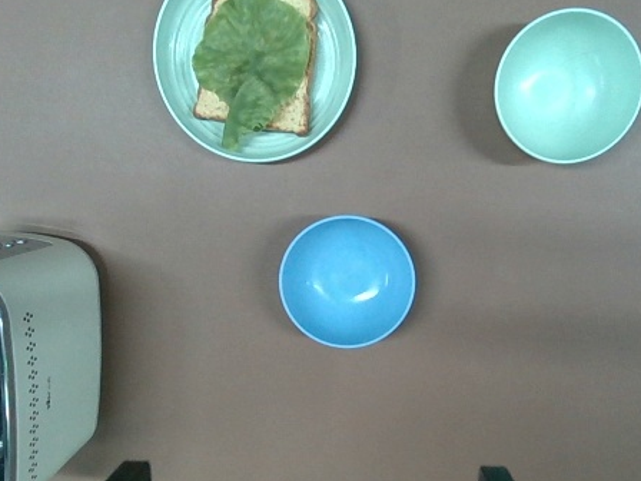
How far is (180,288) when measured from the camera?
0.624m

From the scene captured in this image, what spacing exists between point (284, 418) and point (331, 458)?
0.074 meters

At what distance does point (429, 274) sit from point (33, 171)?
0.441 metres

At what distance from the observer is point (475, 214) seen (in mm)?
580

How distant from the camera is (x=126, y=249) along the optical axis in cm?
62.3

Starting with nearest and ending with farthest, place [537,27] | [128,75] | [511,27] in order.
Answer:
[537,27] → [511,27] → [128,75]

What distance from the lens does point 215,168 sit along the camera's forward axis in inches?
23.68

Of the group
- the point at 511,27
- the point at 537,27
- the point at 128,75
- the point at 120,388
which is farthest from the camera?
the point at 120,388

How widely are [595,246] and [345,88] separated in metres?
0.308

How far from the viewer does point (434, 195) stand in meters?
0.583

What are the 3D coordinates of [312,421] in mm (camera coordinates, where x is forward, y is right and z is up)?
(629, -9, -210)

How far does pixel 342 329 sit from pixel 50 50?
1.367 ft

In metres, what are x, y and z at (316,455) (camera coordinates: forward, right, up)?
(0.634, -0.004, -0.253)

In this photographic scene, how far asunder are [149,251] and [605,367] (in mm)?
519

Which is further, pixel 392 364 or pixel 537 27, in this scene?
pixel 392 364

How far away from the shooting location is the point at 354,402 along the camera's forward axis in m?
0.621

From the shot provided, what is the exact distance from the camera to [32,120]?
2.007ft

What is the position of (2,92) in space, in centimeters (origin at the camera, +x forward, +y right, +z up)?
(61.0, -33.2, 15.4)

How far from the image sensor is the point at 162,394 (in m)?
0.643

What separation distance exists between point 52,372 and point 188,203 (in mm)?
215

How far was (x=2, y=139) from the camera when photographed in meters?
0.618

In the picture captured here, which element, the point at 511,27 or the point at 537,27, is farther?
the point at 511,27
